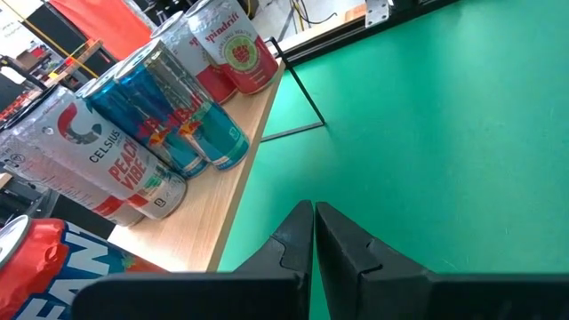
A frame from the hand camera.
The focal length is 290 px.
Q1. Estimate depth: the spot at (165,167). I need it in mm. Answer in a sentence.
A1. In this image, the depth of the spot at (165,167) is roughly 315 mm.

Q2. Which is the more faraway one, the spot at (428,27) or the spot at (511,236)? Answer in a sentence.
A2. Between the spot at (428,27) and the spot at (511,236), the more distant from the lens is the spot at (428,27).

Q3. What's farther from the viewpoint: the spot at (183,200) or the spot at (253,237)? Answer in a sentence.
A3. As for the spot at (183,200) and the spot at (253,237), the farther away is the spot at (253,237).

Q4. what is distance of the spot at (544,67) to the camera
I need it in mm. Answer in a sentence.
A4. The distance between the camera and the spot at (544,67) comes out to 363 mm.

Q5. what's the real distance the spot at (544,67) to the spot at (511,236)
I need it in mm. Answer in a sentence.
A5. Measured point to point, the spot at (544,67) and the spot at (511,236) are 241 mm apart.

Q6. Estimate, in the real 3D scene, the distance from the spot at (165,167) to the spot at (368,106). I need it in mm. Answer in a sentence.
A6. The distance separating the spot at (165,167) and the spot at (368,106) is roughly 339 mm.

